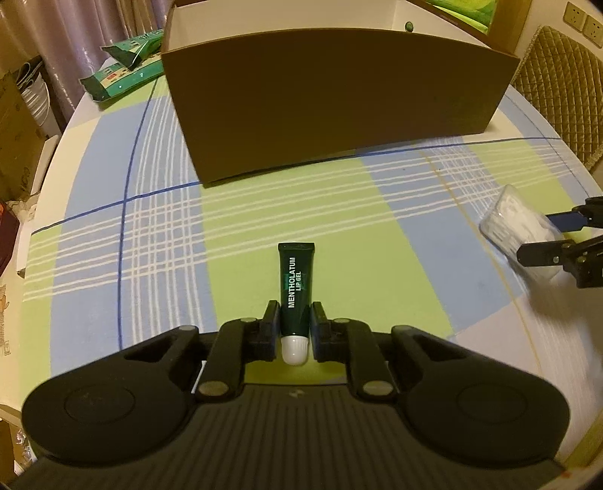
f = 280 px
Operator: Would you say point (x=469, y=344) lies more than 10 centimeters from where the camera is?
Robot: Yes
Operator: Please report the distance between the lens and point (x=444, y=99). Use a full sentence.
Robot: In this image, the depth of point (x=444, y=99) is roughly 21.7 centimeters.
Operator: How far away does point (x=130, y=91) sit from the point where this was shot? Use a full sentence.
Robot: Relative to the camera, point (x=130, y=91) sits at a depth of 31.4 centimeters.
Operator: What is the depth value of point (x=490, y=267)? Use a full sentence.
Robot: Point (x=490, y=267) is at a depth of 19.1 centimeters.
Operator: Please compute the straight-line distance between point (x=490, y=267) and point (x=130, y=91). Use a full sentence.
Robot: Point (x=130, y=91) lies at a distance from point (x=490, y=267) of about 48.2 centimeters.
Operator: Depth of point (x=475, y=118) from the viewer? Use a full sentence.
Robot: The distance from the camera to point (x=475, y=118) is 25.5 centimeters.
Operator: Is point (x=450, y=134) farther from the camera than point (x=187, y=306), or is it the other way around? Use a full sentence.
Robot: Of the two, point (x=450, y=134) and point (x=187, y=306), the farther is point (x=450, y=134).
